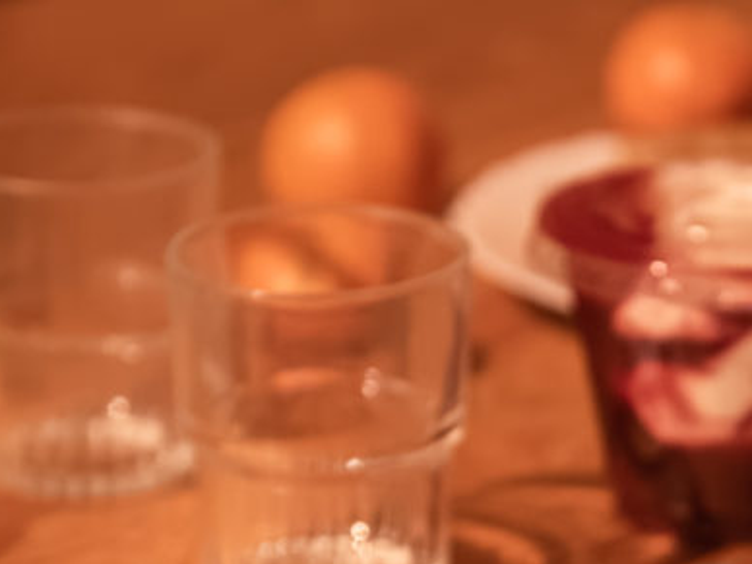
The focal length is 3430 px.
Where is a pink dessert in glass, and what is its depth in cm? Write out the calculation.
Pixel: (733, 332)
Endpoints: (714, 543), (745, 165)
Apparent size = √((745 − 714)² + (543 − 165)²) = 379 px
Actual size ≈ 9.3 cm
Distance from the camera = focal length × actual size / apparent size = 3430 × 9.3 / 379 = 84.2 cm
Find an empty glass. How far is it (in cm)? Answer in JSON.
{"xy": [322, 406], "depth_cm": 81.2}
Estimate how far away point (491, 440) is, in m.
0.94
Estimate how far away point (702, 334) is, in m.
0.83
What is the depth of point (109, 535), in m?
0.86
